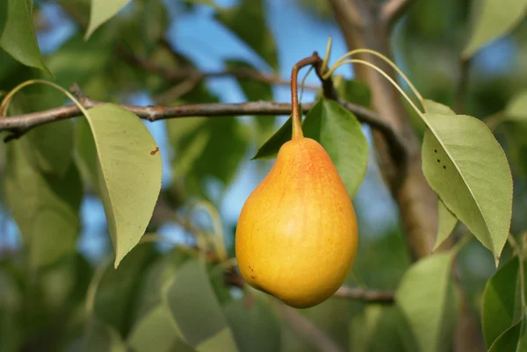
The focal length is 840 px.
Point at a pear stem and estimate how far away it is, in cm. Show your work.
Position in the image: (296, 95)
Edge pixels: (292, 139), (305, 58)
Size in pixels = √((305 - 292)² + (139 - 58)²) = 82 px
Actual size ≈ 3.7 cm
Depth = focal length · actual size / size in pixels = 840 · 3.7 / 82 = 37.9 cm
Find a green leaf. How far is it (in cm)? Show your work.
Position in the image: (125, 174)
Edge pixels: (116, 105), (133, 246)
Size in pixels = √((133 - 116)² + (246 - 105)²) = 142 px
Actual size ≈ 6.4 cm
Depth = focal length · actual size / size in pixels = 840 · 6.4 / 142 = 37.9 cm
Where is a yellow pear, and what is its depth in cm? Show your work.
Position in the image: (297, 226)
Edge pixels: (292, 305), (299, 125)
Size in pixels = √((299 - 292)² + (305 - 125)²) = 180 px
Actual size ≈ 7.5 cm
Depth = focal length · actual size / size in pixels = 840 · 7.5 / 180 = 35.0 cm
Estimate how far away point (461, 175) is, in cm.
36.9
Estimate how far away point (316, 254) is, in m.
0.342
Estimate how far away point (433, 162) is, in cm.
38.2
